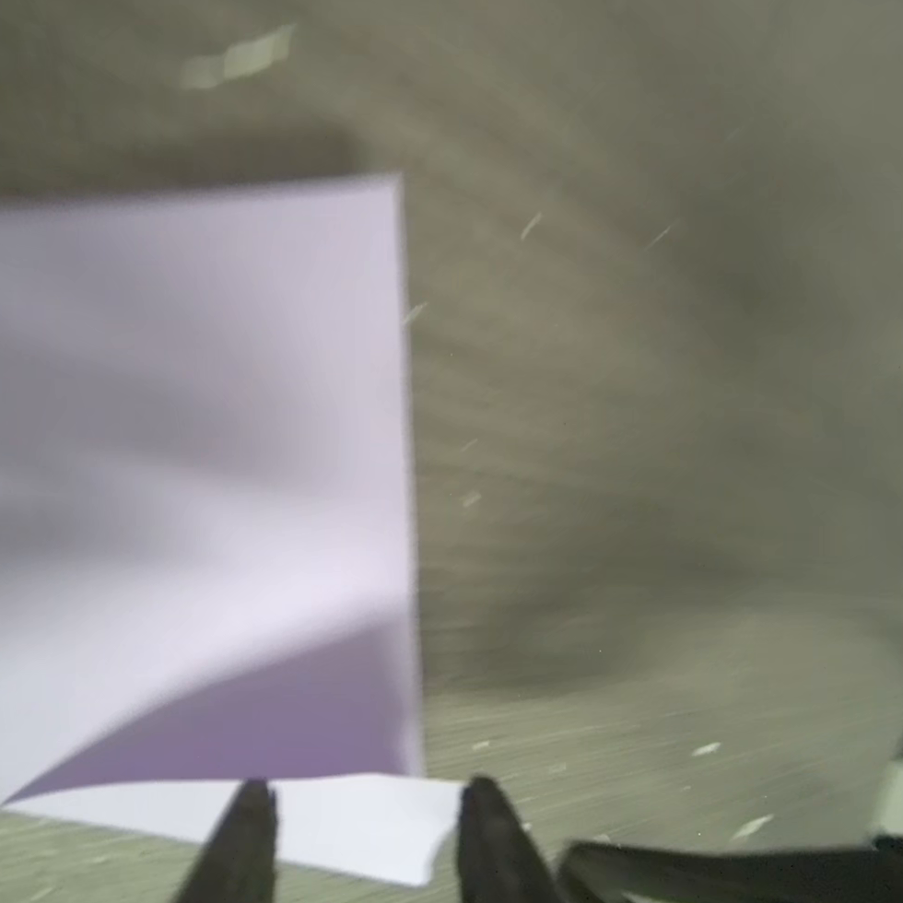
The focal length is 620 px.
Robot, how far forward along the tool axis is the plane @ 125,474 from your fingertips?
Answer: ~47 millimetres
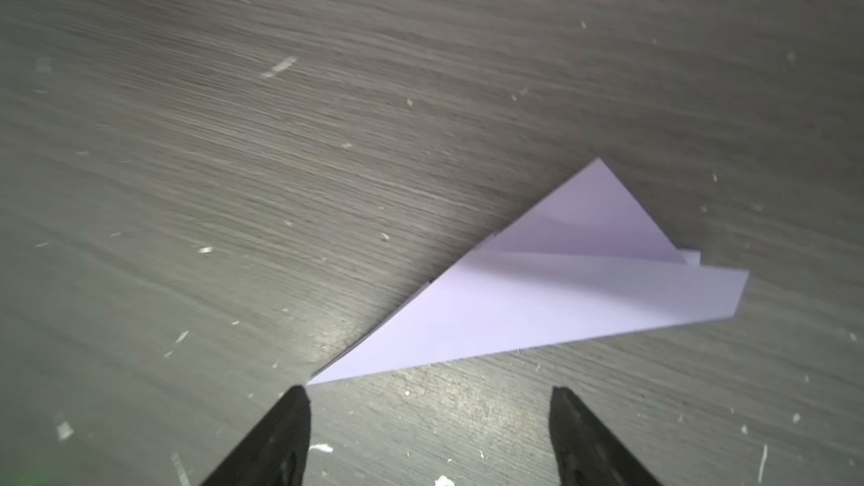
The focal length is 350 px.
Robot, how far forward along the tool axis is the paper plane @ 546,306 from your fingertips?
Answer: ~68 millimetres
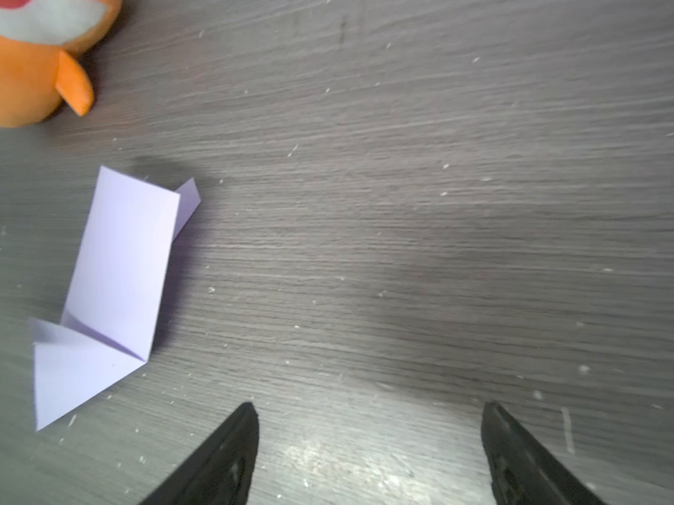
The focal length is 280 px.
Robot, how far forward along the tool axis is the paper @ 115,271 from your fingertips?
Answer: ~108 millimetres
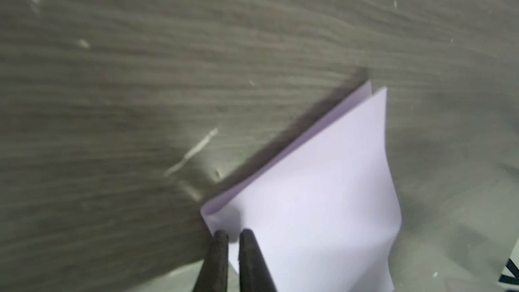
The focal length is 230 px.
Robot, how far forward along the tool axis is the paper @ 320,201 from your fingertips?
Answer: ~25 millimetres
